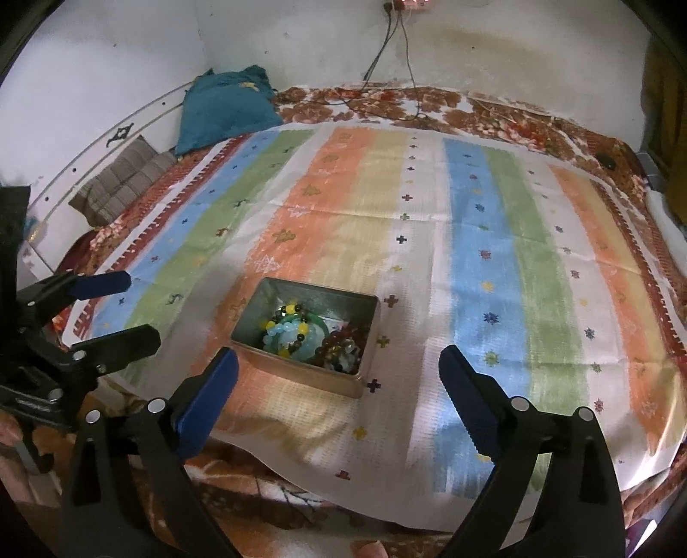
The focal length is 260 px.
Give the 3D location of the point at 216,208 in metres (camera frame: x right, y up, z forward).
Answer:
(-0.273, 0.156, 0.510)

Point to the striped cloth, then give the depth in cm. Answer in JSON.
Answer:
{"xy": [494, 266], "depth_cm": 35.4}

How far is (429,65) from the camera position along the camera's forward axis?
713mm

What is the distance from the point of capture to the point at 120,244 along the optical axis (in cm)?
46.9

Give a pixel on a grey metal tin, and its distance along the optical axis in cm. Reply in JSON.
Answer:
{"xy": [301, 378], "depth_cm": 26.0}

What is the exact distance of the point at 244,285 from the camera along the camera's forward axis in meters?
0.365

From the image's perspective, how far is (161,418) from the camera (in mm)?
61

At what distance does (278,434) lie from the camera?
0.232m

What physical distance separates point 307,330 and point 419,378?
0.469 ft

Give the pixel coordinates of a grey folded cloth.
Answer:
(120, 180)

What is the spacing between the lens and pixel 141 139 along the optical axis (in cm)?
67.0

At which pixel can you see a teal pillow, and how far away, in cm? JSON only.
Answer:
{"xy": [223, 107], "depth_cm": 70.6}

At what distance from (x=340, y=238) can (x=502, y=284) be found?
0.261 m

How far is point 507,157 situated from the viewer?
1.843ft

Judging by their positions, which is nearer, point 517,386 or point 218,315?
point 517,386

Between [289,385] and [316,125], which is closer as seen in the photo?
[289,385]

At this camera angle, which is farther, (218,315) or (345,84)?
(345,84)

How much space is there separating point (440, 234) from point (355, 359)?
9.58 inches

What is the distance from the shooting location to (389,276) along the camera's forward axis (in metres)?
0.363

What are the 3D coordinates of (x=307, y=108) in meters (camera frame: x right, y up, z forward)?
(-0.131, 0.637, 0.821)

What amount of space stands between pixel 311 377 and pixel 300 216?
30.2cm
